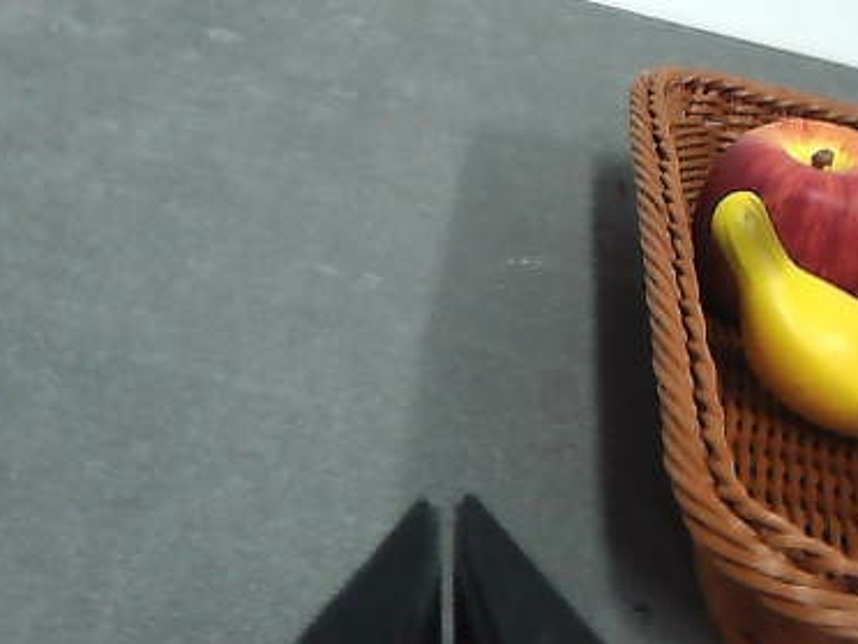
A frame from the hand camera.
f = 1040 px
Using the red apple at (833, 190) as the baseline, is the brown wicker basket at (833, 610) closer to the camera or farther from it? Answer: closer
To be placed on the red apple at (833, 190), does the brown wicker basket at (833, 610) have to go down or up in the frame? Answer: up
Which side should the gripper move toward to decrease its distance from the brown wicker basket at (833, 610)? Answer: right
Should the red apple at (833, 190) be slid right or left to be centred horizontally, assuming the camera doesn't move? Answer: left
